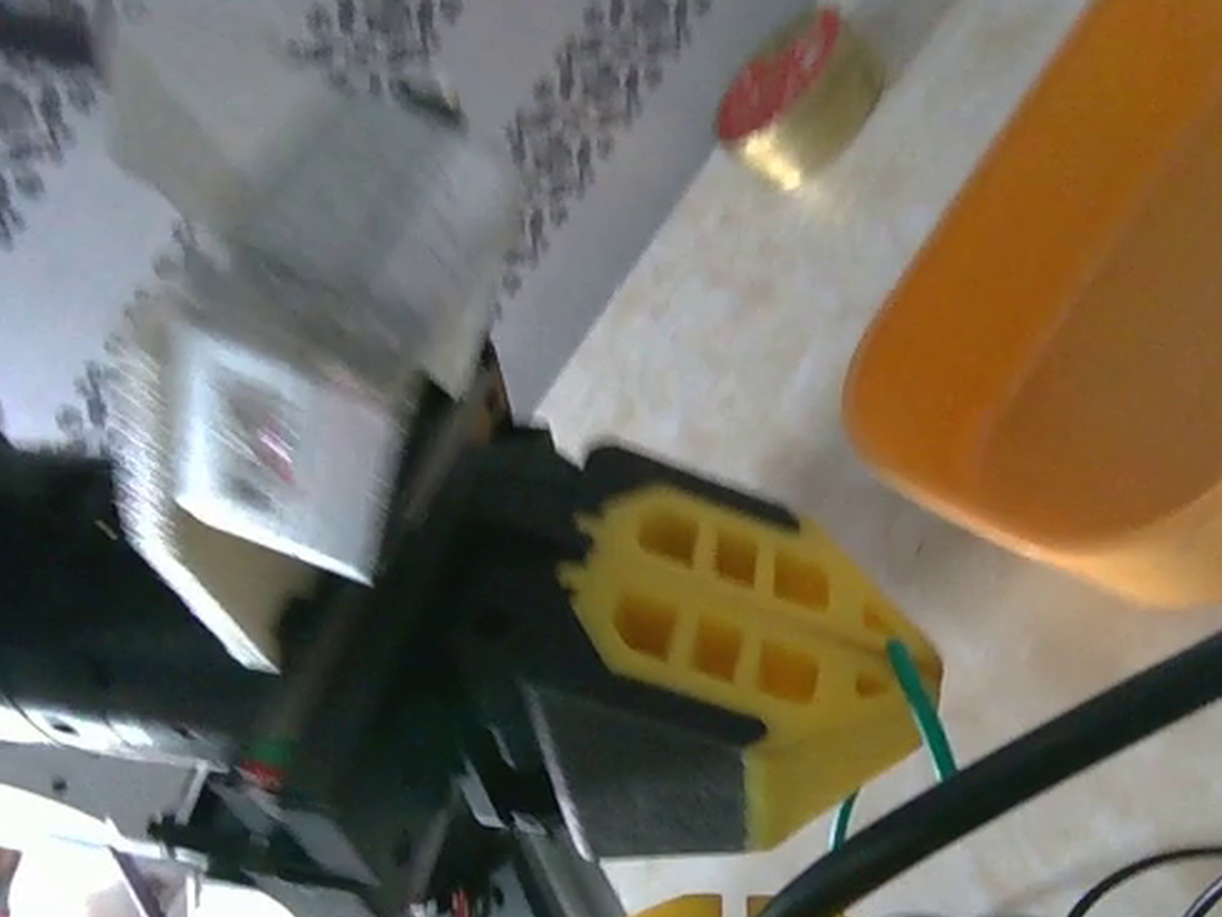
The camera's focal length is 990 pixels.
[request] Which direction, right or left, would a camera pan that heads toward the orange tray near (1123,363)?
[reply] right
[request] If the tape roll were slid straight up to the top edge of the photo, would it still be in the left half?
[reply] no
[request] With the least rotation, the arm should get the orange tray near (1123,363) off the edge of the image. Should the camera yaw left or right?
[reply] left
